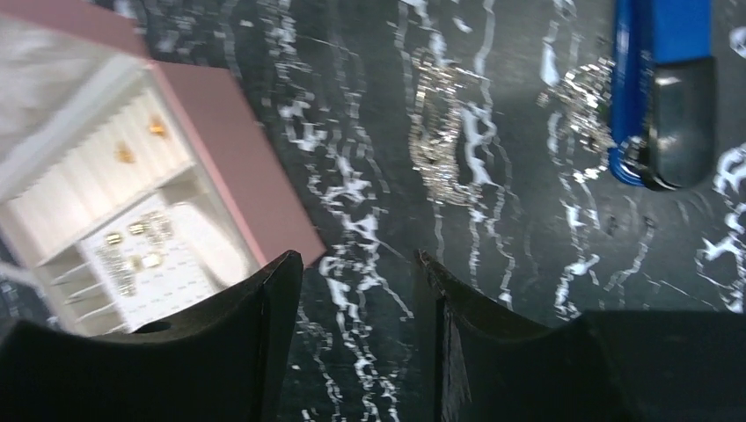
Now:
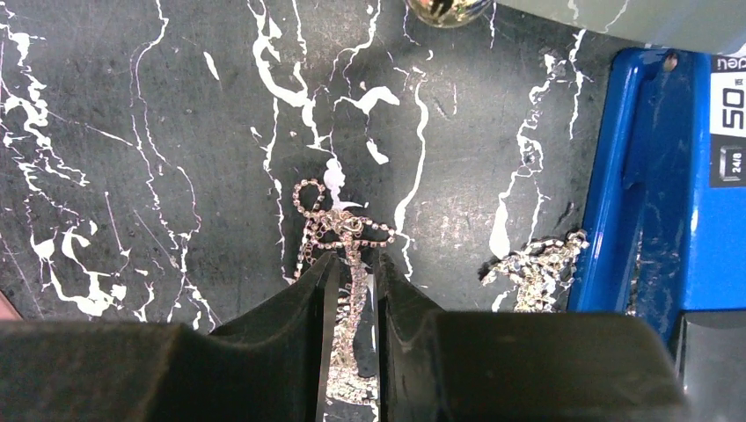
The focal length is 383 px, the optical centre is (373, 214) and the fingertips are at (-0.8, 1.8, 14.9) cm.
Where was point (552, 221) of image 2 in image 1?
[587, 53]
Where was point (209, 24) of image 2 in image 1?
out of view
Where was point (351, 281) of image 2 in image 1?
[450, 112]
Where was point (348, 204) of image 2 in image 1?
[448, 61]
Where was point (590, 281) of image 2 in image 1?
[620, 92]
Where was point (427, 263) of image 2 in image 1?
[502, 95]
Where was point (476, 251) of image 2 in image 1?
[533, 82]
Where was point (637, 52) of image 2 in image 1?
out of view
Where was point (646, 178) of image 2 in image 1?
out of view
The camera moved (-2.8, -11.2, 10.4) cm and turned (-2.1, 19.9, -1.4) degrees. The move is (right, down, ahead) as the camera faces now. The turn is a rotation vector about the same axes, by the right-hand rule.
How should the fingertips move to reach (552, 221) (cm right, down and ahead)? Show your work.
Match in image 1: (587, 53)
Lens distortion: small
Without the rotation = (587, 53) rotated by (2.1, -19.9, 1.4) degrees = (441, 60)
Shift in y = 60 - 221 = -161 px
Pixels from centre = 60 - 214 = -154 px
Depth = (focal length · move down - pixels from centre · move ahead) / shift = (383 · (-11.2) - (-154) · 10.4) / (-161) = (-4289.6 - (-1601.6)) / (-161) = -2688 / (-161) = 16.7 cm
Right of the camera = (x - centre x) · depth / focal length = (552 - 373) · 16.7 / 383 = 7.8 cm
Down from the camera = (y - centre y) · depth / focal length = (221 - 214) · 16.7 / 383 = 0.3 cm
From the fingertips = (right, down, depth) - fingertips = (7.8, 0.3, 16.7) - (-0.8, 1.8, 14.9) = (8.6, -1.5, 1.8) cm
Between the fingers? no
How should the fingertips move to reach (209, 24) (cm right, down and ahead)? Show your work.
Match in image 1: out of view, so can't triangulate
Estimated depth ≈ 13.6 cm
Right of the camera ≈ -5.9 cm
Down from the camera ≈ -6.9 cm
From the fingertips = (right, down, depth) - fingertips = (-5.9, -6.9, 13.6) - (-0.8, 1.8, 14.9) = (-5.1, -8.7, -1.3) cm
Between the fingers? no
